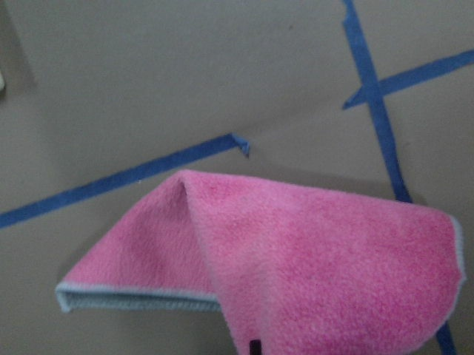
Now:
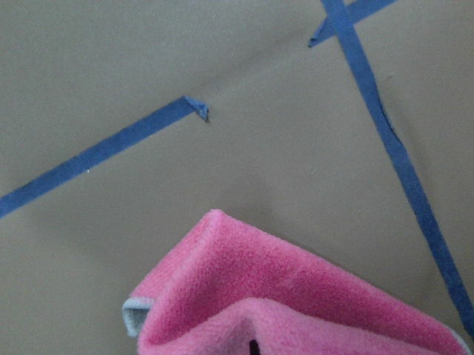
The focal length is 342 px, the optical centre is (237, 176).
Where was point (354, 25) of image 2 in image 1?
[383, 96]
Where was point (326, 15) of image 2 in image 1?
[361, 85]
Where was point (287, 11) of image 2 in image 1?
[329, 77]
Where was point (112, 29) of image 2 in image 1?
[181, 69]
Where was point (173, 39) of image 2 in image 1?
[230, 85]
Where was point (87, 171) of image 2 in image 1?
[139, 181]
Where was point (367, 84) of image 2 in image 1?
[387, 147]
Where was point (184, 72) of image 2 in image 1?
[234, 113]
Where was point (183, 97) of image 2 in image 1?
[230, 133]
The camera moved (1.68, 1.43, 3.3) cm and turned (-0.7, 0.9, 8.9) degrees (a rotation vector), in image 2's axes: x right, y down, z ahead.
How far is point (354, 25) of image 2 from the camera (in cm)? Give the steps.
Same point in image 1: (383, 96)
Lens distortion: small
With the camera's turn undone = (383, 96) rotated by (0.7, -0.9, -8.9) degrees = (363, 71)
Parallax in y = 71 − 25 = 46 px
Pixels from centre = 71 − 176 = -105 px
Depth = (focal length × move down − pixels from centre × move ahead) / parallax = (342 × 1.43 − (-105) × 3.3) / 46 = (489.06 − (-346.5)) / 46 = 835.56 / 46 = 18.2 cm
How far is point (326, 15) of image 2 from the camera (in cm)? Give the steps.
Same point in image 1: (361, 85)
Lens distortion: small
With the camera's turn undone = (361, 85) rotated by (0.7, -0.9, -8.9) degrees = (340, 63)
Parallax in y = 63 − 15 = 48 px
Pixels from centre = 63 − 176 = -113 px
Depth = (focal length × move down − pixels from centre × move ahead) / parallax = (342 × 1.43 − (-113) × 3.3) / 48 = (489.06 − (-372.9)) / 48 = 861.96 / 48 = 18.0 cm
